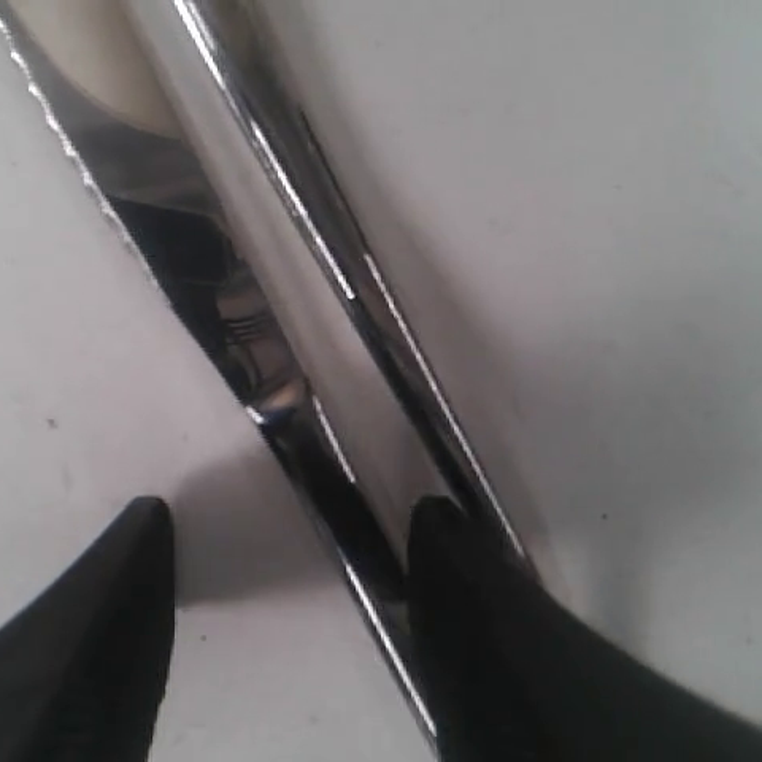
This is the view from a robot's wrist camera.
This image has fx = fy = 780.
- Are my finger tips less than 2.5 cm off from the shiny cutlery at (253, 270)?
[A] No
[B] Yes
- A
